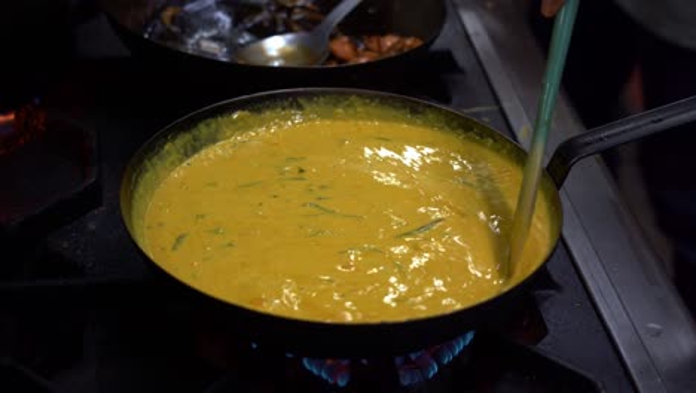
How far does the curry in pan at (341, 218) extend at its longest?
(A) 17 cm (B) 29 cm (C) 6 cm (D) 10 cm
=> B
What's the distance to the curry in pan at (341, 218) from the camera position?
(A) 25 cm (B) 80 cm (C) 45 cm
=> B
